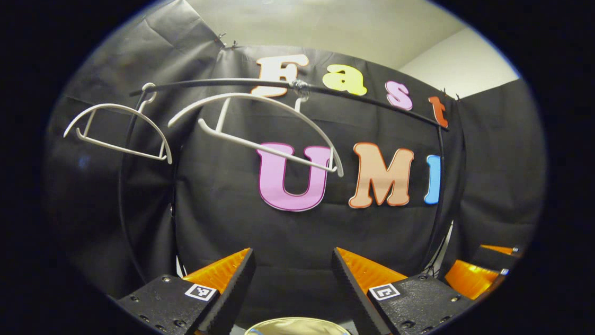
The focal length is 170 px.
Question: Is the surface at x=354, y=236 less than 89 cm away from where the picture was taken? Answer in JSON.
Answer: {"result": true}

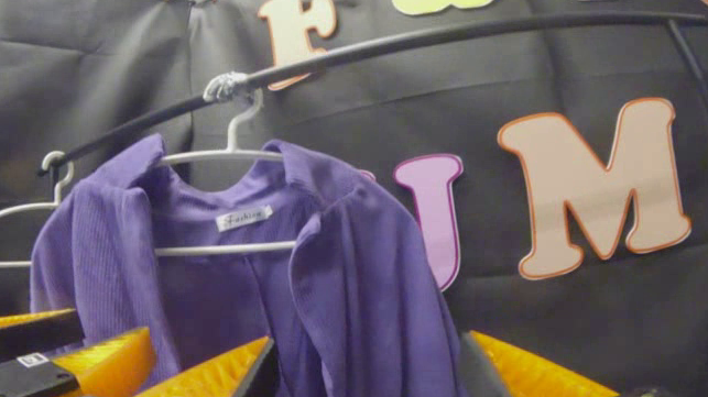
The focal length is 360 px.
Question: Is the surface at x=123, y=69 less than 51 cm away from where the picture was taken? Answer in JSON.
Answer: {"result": false}

